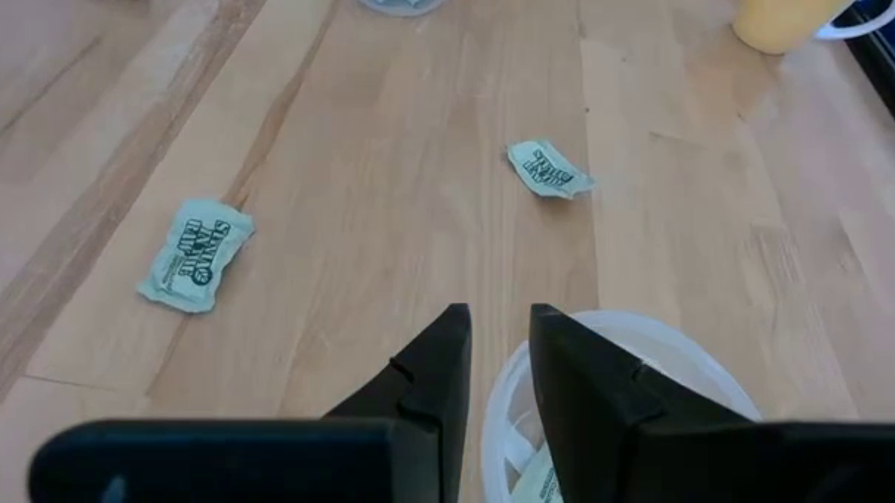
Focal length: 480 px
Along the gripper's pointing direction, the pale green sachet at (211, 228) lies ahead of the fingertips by 0.109 metres.
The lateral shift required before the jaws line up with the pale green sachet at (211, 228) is 0.121 metres to the left.
